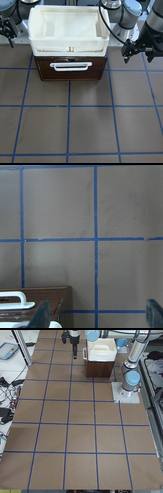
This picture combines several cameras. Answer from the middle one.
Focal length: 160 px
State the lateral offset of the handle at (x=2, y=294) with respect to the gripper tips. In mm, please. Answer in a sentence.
Measured sideways from the fingers, the position of the handle at (x=2, y=294) is 221 mm to the left.
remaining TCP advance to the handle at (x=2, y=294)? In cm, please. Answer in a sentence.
Along the gripper's pointing direction, the handle at (x=2, y=294) lies ahead of the fingertips by 22.6 cm.
